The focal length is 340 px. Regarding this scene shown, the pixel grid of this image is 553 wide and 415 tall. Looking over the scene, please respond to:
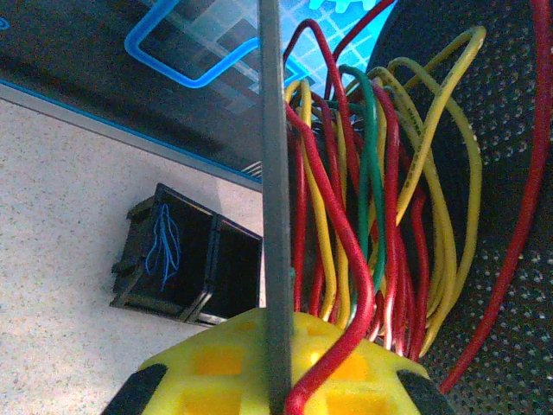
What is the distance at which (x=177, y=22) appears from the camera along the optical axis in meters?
0.42

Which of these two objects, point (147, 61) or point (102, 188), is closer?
point (147, 61)

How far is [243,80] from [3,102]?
32.8 centimetres

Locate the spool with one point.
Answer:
[510, 130]

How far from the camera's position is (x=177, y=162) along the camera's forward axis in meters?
0.66

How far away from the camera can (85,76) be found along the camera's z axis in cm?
47.8

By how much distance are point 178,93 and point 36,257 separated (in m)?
0.31

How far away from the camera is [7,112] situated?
443 millimetres

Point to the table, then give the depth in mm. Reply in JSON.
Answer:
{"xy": [60, 260], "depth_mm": 440}

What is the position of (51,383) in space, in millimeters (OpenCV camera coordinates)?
(-267, 209, 394)

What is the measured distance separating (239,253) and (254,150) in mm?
225

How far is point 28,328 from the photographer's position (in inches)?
15.48

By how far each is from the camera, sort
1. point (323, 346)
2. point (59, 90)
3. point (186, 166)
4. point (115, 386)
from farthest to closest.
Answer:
point (186, 166)
point (59, 90)
point (115, 386)
point (323, 346)

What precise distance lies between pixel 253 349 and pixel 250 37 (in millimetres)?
463

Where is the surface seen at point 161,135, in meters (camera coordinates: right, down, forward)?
(-0.218, -0.136, 0.635)

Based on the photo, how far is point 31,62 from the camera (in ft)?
1.46

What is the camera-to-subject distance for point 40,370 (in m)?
0.39

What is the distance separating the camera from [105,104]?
0.54 metres

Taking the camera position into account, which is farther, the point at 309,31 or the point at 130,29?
the point at 309,31
